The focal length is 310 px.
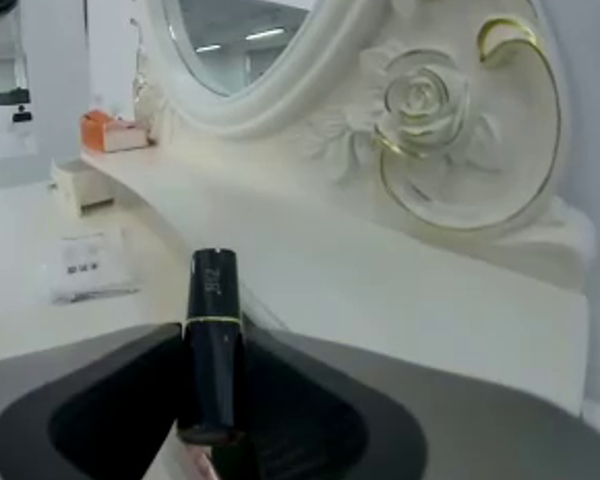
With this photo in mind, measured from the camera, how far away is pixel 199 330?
112 millimetres

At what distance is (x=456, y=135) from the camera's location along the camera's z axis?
0.180 metres

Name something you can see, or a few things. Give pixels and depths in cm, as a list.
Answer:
- black lipstick tube [216, 346]: 11.1 cm

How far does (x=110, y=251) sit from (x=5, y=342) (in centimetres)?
17.0

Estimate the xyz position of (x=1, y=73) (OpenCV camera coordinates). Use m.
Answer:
(-3.157, -1.676, 2.051)

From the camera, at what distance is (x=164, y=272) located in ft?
1.065

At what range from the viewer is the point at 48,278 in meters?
0.274

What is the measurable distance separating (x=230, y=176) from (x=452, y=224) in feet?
0.825

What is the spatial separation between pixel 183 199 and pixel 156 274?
9.0 cm

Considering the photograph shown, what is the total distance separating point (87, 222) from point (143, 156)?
0.463 ft

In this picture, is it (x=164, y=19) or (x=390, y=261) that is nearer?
(x=390, y=261)

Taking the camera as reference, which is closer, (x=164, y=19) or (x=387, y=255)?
(x=387, y=255)

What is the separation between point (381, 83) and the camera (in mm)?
200

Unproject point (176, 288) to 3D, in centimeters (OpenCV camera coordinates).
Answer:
(-12.2, 5.3, 30.4)

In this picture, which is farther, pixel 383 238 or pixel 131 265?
pixel 131 265

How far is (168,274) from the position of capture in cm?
32.4

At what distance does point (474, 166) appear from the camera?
0.186 m

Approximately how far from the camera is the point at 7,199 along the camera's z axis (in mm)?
435
